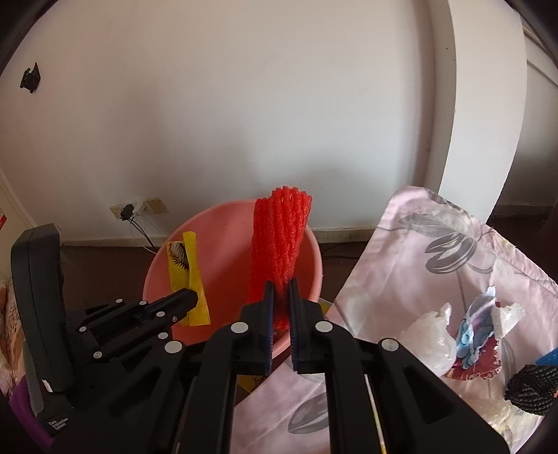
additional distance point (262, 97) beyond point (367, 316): 28.7 centimeters
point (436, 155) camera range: 44.1 centimeters
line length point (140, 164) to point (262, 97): 53.3 centimeters
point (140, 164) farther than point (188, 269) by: 47.6 centimeters
